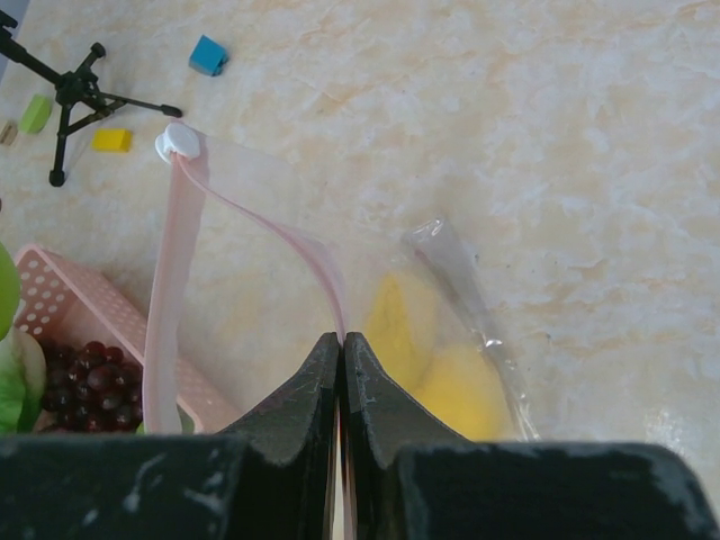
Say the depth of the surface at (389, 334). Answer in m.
about 0.409 metres
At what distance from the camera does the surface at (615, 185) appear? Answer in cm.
about 38.0 centimetres
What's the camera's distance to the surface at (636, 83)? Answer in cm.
about 39.3 centimetres
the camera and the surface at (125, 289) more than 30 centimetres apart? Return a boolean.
true
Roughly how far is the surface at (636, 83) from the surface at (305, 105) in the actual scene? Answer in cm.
about 30.2 centimetres
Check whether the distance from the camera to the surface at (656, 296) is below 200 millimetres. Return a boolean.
false
